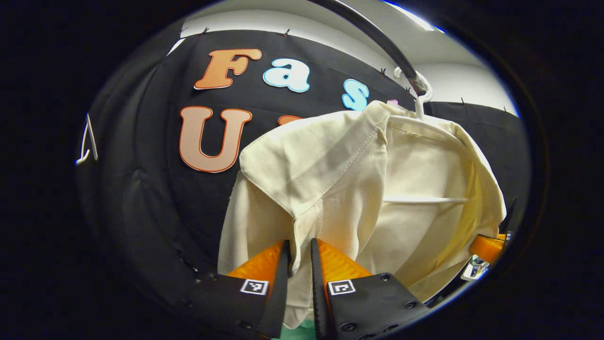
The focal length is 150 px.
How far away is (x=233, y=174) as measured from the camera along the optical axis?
24.57 inches

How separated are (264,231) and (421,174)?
19.9cm

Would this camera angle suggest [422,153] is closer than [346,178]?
No

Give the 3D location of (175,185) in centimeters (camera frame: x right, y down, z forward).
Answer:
(-64.9, 8.1, 57.3)

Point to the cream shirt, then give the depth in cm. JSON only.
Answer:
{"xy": [359, 189], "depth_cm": 12.2}

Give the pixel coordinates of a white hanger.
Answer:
[420, 108]

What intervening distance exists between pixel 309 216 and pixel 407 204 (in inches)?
4.79

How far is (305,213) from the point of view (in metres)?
0.118

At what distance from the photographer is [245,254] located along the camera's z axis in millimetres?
137

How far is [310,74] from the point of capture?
0.649m

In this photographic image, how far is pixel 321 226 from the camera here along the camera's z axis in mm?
132

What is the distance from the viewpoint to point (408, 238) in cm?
14.2

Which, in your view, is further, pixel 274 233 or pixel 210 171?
pixel 210 171

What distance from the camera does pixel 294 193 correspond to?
12.6cm

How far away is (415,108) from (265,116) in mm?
1402

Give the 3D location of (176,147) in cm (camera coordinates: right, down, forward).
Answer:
(-59.2, -13.3, 51.8)

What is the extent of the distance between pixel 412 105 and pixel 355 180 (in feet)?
5.023

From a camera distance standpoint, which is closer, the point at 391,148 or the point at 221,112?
the point at 391,148

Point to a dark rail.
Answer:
[377, 37]

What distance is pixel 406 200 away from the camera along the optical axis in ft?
0.460
